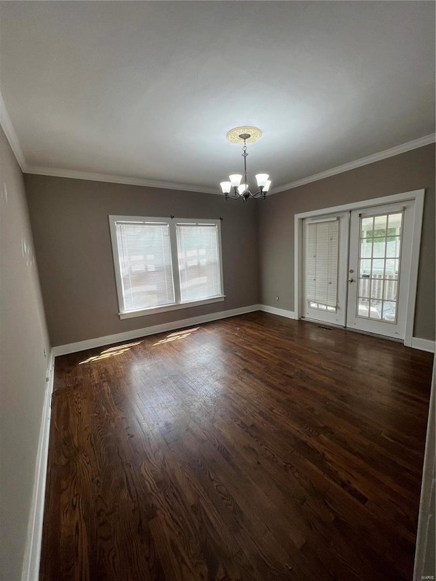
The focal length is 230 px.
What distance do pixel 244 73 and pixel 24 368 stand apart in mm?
2598

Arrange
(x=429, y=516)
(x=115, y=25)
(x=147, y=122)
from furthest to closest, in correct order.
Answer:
(x=147, y=122) → (x=115, y=25) → (x=429, y=516)

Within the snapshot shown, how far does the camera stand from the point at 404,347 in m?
3.20

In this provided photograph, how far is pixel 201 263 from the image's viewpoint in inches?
185

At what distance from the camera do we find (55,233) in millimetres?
3330

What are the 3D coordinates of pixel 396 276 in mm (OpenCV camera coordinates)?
(2567, -206, 3305)

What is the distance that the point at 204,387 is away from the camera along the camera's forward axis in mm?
2510

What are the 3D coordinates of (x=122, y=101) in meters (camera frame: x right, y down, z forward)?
(-0.79, -1.56, 1.89)

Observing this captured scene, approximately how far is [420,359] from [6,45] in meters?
4.66

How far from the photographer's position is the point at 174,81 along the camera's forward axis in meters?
1.70

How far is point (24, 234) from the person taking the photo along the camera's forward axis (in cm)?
250

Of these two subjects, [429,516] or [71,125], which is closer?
[429,516]

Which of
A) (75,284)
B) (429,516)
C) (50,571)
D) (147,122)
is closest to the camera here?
(429,516)

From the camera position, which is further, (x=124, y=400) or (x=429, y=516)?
(x=124, y=400)

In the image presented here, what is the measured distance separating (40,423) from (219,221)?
13.6ft

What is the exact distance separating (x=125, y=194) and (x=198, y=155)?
151cm

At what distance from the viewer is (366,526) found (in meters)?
1.19

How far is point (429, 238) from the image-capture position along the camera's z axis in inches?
115

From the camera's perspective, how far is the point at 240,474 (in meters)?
1.50

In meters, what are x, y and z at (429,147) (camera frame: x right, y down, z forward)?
(2.57, -1.74, 2.78)

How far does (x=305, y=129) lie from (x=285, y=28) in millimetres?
1236

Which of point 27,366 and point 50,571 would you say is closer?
point 50,571

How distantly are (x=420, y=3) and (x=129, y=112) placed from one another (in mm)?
2032
